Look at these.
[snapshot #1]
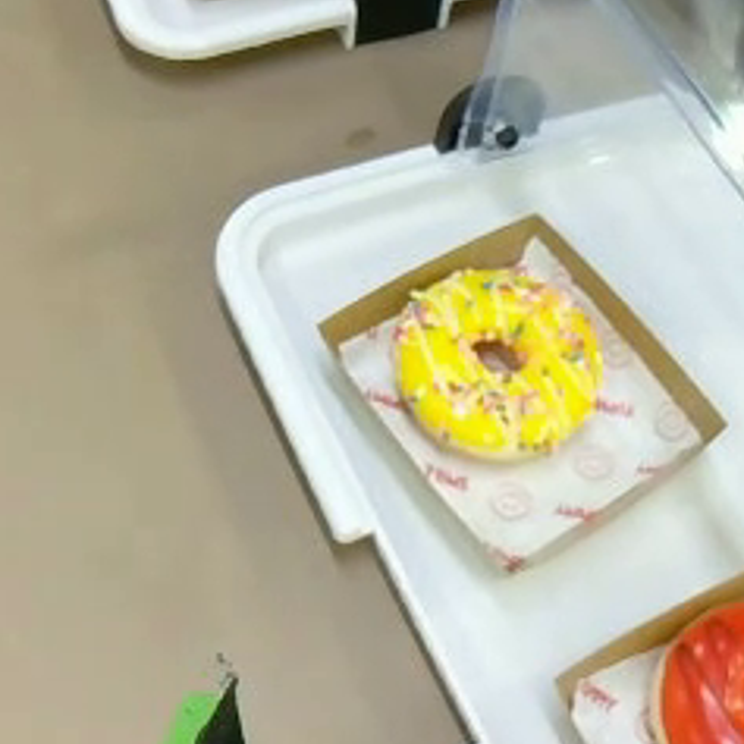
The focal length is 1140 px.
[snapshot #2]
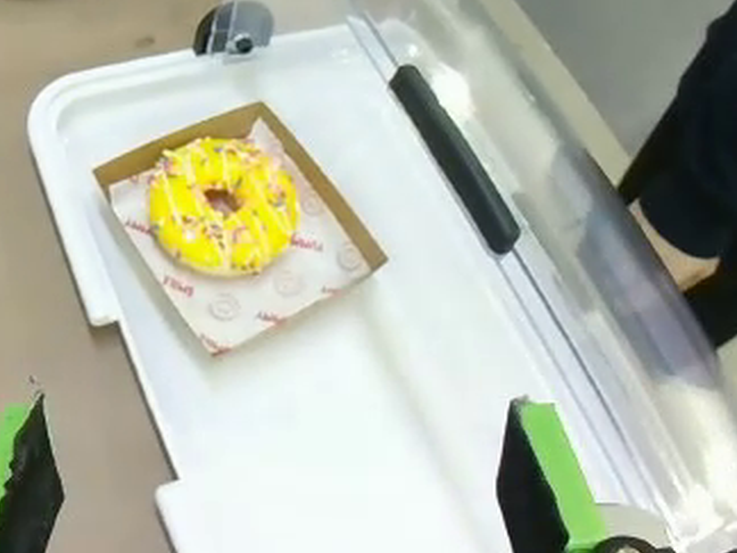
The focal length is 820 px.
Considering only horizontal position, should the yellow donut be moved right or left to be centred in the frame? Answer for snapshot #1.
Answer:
Left
